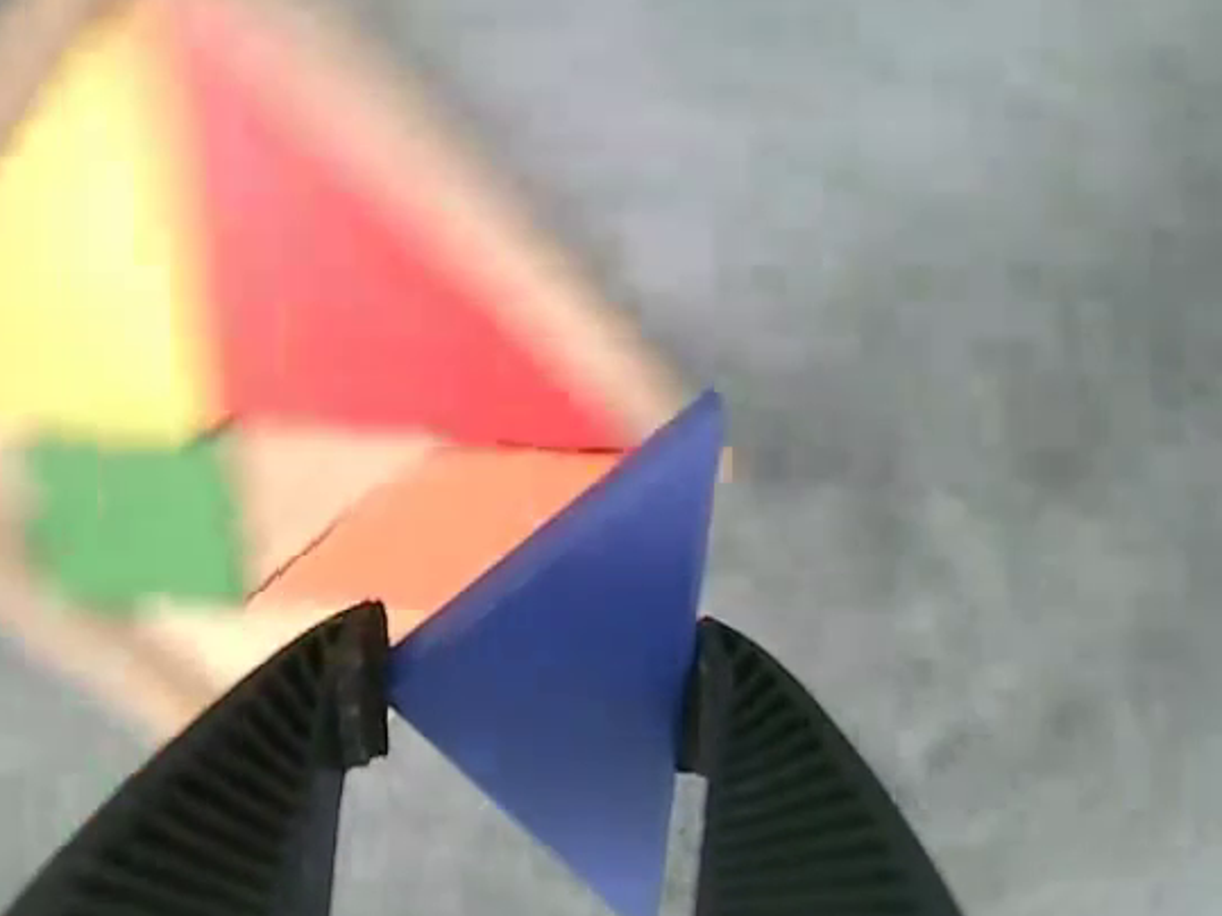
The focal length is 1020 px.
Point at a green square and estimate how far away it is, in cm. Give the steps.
Location: (130, 527)
Endpoints: (28, 526), (236, 526)
Apparent span = 236 - 28 = 208 px
Physical span ≈ 3.7 cm
Depth = focal length · physical span / apparent span = 1020 · 3.7 / 208 = 18.1 cm
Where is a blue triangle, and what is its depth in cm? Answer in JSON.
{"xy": [545, 681], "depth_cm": 12.4}
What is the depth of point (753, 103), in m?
0.155
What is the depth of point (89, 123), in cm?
14.8
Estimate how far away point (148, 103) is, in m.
0.147
